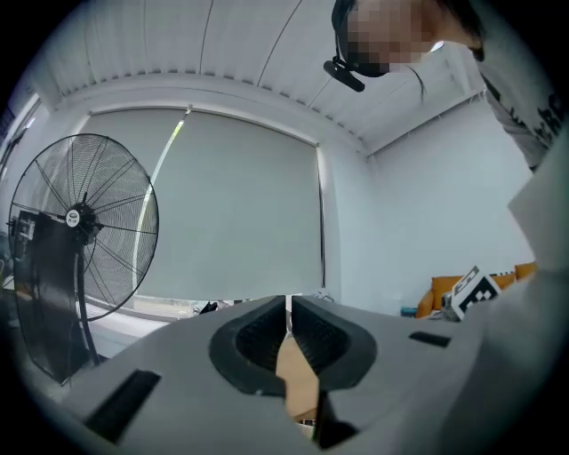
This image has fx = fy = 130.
Estimate the distance from the camera to the point at 270,264. Reply in plain English.
120 centimeters, roughly.
Estimate the distance from the camera to the point at 381,167. Reply in plain English.
189 centimeters, roughly.
Estimate the distance from the camera to the point at 213,195. Reply in plain English.
107 centimeters, roughly.
Estimate the distance from the camera to the point at 316,288. Reply in plain English.
139 centimeters, roughly.
Estimate the distance from the camera to the point at 351,186. Reply in plain English.
163 centimeters, roughly.
Estimate the distance from the camera to the point at 354,127. Reply in plain English.
175 centimeters, roughly.
